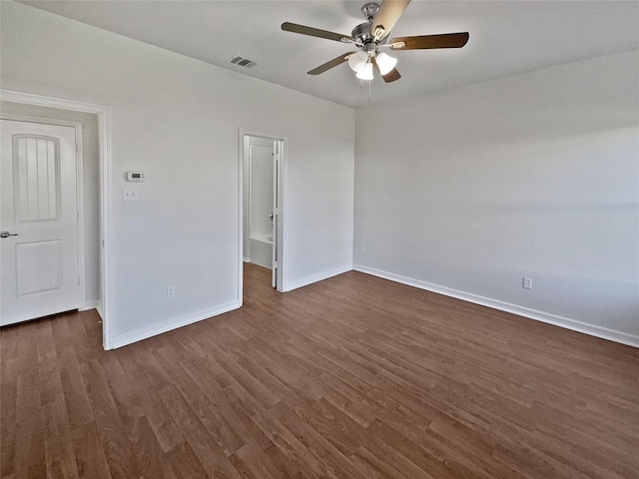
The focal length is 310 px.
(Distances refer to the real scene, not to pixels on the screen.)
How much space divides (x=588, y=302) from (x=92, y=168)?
18.4 ft

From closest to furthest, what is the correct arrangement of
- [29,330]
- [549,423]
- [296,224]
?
1. [549,423]
2. [29,330]
3. [296,224]

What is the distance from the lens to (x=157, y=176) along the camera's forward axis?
9.89ft

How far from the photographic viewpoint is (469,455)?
5.81 ft

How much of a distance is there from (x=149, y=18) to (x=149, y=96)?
2.20 ft

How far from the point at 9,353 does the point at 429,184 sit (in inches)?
194

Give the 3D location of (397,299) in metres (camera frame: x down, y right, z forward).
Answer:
(0.81, 1.05, 4.19)

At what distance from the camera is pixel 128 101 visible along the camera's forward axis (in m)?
2.78

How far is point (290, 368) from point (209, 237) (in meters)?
1.73

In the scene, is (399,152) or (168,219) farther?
(399,152)

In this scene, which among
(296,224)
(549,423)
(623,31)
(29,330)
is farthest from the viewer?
(296,224)

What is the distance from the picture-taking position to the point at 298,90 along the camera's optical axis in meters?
4.18

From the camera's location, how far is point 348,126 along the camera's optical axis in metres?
5.16

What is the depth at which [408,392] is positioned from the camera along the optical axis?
2.31 m

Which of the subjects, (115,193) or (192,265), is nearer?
(115,193)

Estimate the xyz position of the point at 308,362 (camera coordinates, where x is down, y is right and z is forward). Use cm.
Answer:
(106, -10, 268)

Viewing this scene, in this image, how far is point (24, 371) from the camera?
2.46 meters

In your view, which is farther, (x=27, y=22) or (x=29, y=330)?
(x=29, y=330)

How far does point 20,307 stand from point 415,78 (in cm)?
501

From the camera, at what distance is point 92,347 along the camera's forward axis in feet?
9.35

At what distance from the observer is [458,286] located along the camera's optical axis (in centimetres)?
427

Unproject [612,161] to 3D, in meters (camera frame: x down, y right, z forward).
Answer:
(-0.76, 2.85, 3.03)

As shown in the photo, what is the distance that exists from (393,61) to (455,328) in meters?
2.68
